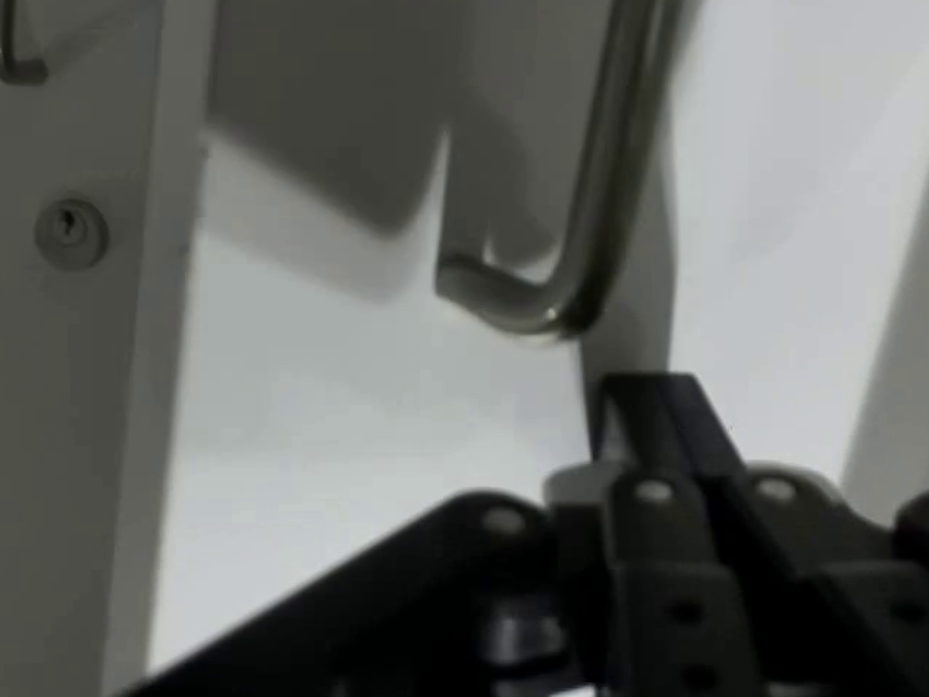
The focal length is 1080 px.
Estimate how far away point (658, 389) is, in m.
0.16
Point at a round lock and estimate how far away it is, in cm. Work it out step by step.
Pixel: (71, 236)
Edges: (34, 234), (107, 234)
Span in the image = 107 - 34 = 73 px
True span ≈ 2.5 cm
Depth = focal length · true span / span in the image = 1080 · 2.5 / 73 = 37.0 cm
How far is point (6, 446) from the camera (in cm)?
38.9
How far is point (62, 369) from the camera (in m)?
0.38
